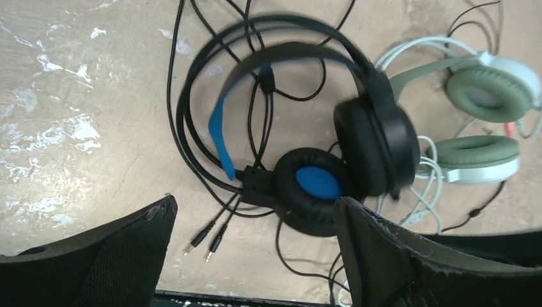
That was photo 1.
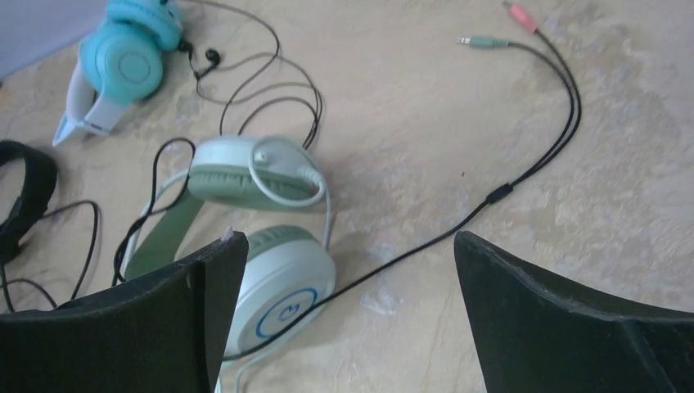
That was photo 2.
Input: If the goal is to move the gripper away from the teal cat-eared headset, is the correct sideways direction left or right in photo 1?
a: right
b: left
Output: b
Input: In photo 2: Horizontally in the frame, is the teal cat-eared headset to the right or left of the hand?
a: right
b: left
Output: b
